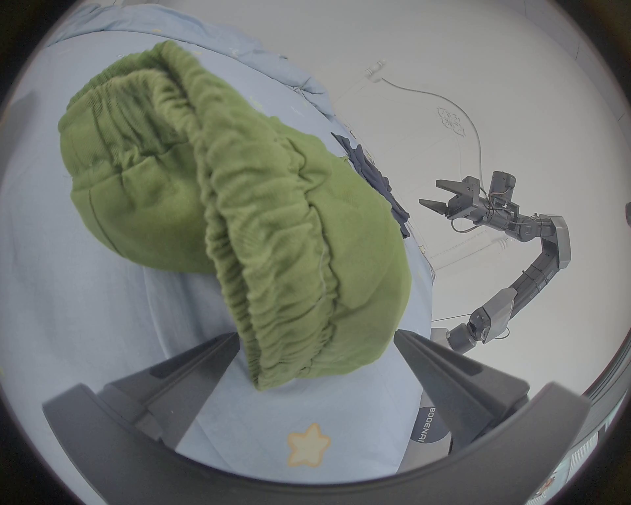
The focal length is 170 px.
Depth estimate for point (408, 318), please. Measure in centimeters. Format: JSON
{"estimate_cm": 29.4}
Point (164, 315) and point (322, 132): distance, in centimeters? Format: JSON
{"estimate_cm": 58.3}
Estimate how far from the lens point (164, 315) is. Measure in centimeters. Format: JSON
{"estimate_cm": 6.3}
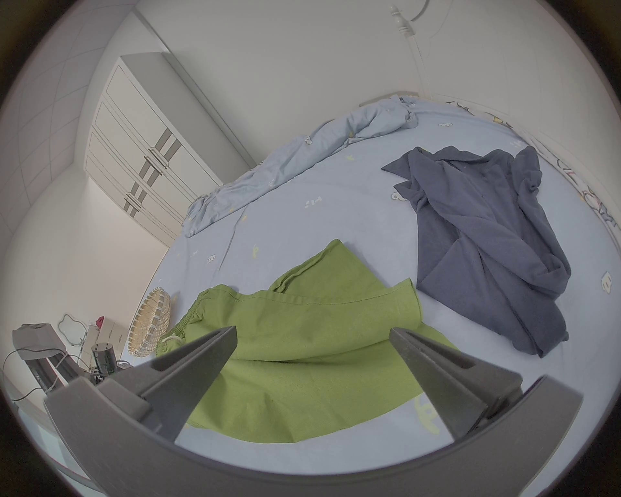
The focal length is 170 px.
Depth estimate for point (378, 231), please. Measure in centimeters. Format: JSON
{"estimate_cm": 28.0}
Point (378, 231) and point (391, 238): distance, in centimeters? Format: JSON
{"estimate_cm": 3.0}
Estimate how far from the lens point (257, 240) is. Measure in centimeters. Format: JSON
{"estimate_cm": 45.6}
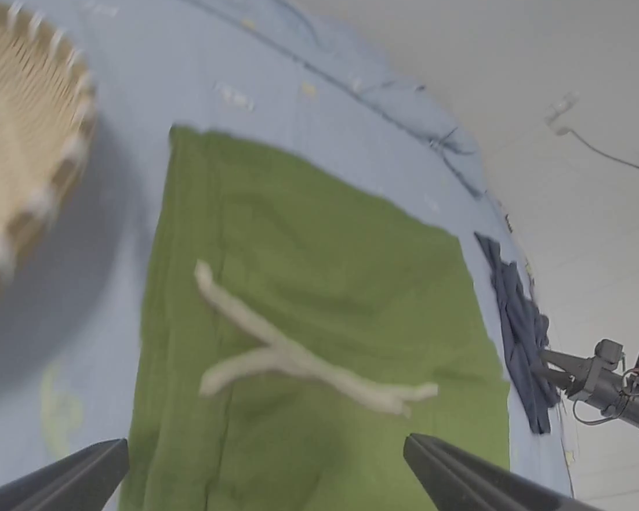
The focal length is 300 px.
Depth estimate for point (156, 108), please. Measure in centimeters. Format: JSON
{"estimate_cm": 23.2}
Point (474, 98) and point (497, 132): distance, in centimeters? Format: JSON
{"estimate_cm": 32.1}
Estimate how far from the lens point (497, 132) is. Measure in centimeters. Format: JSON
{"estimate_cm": 135.8}
